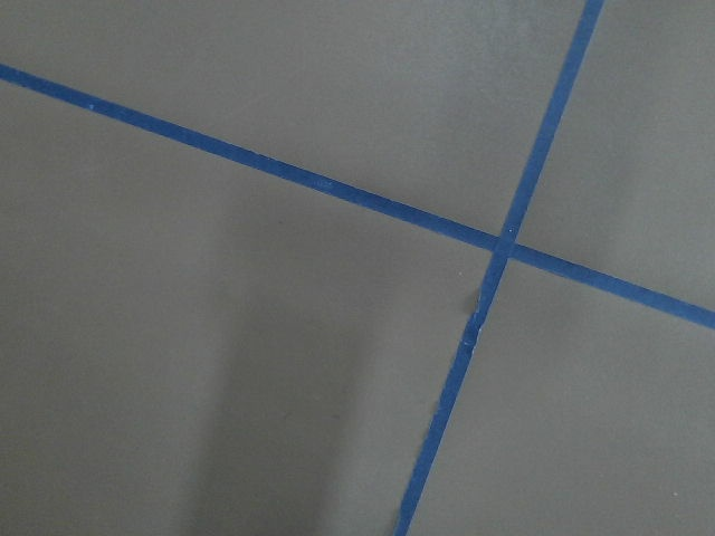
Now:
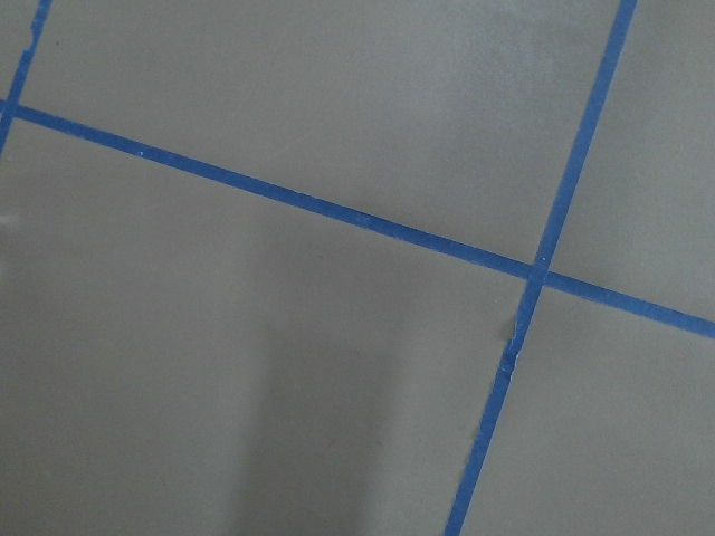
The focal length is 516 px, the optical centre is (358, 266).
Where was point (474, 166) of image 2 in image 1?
[442, 132]
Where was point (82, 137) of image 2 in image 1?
[27, 88]
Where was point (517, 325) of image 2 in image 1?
[481, 298]
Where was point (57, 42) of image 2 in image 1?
out of view
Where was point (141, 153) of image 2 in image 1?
[91, 106]
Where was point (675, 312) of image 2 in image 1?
[641, 288]
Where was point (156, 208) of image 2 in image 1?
[107, 166]
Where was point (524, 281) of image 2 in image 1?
[490, 254]
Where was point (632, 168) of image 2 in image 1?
[605, 138]
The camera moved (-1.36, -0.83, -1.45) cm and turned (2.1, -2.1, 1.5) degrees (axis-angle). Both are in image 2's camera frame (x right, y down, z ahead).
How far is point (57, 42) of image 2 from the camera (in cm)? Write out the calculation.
Match in image 1: out of view, so can't triangulate
Estimated depth ≈ 38.3 cm
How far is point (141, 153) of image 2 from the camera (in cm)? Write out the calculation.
Match in image 1: (91, 106)
Lens distortion: small
With the camera's turn undone = (91, 106) rotated by (-2.1, 2.1, -1.5) degrees = (113, 136)
Parallax in x = 113 − 141 = -28 px
Pixels from centre = 113 − 358 = -245 px
Depth = (focal length × move right − pixels from centre × move ahead) / parallax = (516 × (-1.36) − (-245) × (-1.45)) / (-28) = (-701.76 − 355.25) / (-28) = -1057.01 / (-28) = 37.8 cm
